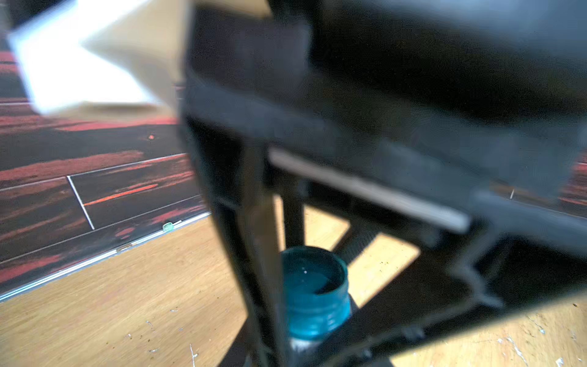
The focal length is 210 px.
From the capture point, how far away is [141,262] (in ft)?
1.246

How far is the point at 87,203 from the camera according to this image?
37.8 centimetres

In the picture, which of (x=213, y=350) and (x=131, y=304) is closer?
(x=213, y=350)

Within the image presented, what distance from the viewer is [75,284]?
0.339m

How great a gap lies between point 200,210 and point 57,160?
26.7cm

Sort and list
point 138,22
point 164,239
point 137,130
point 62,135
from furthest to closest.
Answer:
point 164,239
point 137,130
point 62,135
point 138,22

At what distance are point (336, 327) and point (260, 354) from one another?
25 mm

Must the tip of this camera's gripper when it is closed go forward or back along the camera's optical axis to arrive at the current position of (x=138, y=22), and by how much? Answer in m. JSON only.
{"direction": "back", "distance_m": 0.050}

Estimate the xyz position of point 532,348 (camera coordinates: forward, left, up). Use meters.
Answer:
(0.260, -0.294, -0.194)

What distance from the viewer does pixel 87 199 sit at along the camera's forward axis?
37.7cm

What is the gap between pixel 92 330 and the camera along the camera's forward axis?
0.276m

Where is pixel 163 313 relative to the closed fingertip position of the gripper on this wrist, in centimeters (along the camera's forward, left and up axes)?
(20.2, 19.9, -12.3)

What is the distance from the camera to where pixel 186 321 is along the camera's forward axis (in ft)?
0.941

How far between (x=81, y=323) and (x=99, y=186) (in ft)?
0.706

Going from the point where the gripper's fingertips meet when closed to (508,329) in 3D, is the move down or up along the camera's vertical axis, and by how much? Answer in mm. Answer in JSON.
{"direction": "down", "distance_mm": 134}

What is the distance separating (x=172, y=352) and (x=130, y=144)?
34.7 cm

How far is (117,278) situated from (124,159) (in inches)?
7.97

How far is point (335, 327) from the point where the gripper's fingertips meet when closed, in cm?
3.3

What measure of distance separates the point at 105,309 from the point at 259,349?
1.267 ft

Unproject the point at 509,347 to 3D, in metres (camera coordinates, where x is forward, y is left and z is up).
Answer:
(0.260, -0.265, -0.194)

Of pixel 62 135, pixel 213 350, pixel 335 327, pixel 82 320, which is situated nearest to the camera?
pixel 335 327

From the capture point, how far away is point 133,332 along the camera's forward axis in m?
0.274

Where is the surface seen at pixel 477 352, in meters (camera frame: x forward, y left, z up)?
(0.255, -0.219, -0.194)

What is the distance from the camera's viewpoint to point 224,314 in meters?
0.295

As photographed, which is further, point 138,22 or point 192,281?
point 192,281

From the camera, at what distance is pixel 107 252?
419 mm

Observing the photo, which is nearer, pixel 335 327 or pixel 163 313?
pixel 335 327
